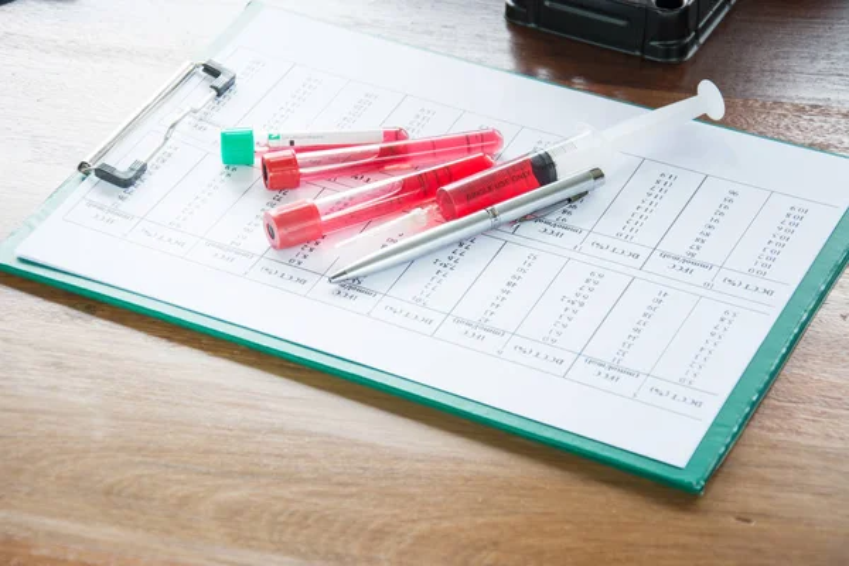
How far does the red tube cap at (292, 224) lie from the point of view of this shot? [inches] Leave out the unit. 32
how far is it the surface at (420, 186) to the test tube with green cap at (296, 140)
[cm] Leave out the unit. 7
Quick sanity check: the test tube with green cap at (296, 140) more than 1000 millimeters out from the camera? no
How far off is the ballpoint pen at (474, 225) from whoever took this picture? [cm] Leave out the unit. 80
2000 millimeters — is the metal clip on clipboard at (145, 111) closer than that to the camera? yes
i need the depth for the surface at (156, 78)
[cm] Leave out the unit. 92
